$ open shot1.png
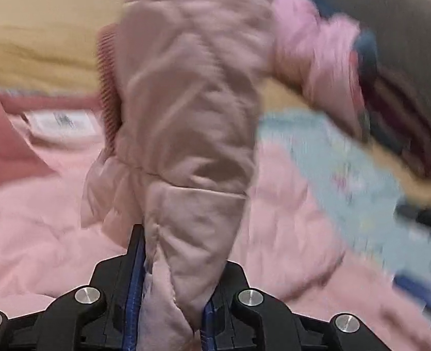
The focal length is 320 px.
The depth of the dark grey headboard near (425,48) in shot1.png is 1.095 m.
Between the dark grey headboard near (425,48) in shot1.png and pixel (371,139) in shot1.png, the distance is 0.707 m.
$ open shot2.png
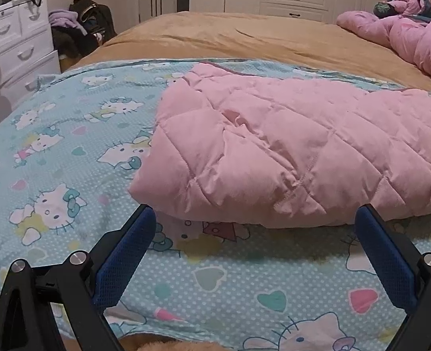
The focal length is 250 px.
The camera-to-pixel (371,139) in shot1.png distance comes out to 0.833 m.
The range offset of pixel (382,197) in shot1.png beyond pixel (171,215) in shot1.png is 0.480 m.
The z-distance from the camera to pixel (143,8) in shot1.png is 0.085 m.
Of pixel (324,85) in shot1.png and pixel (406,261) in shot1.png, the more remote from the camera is pixel (324,85) in shot1.png.
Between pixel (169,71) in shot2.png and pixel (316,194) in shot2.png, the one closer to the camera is pixel (316,194) in shot2.png.
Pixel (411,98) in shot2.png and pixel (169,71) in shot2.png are 0.585 m apart.
